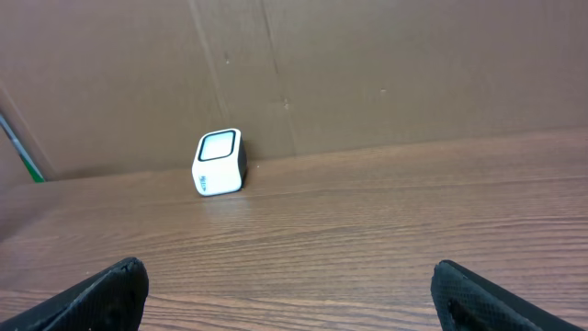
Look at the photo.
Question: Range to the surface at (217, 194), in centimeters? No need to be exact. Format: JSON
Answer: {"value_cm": 57}

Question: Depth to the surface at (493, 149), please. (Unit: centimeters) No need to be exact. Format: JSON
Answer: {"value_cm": 51}

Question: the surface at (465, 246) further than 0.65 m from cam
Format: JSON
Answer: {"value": false}

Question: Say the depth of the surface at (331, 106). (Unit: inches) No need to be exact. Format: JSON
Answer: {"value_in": 23}

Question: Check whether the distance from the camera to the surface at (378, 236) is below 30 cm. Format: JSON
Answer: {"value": false}

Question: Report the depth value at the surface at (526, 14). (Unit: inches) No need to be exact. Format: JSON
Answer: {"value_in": 18}

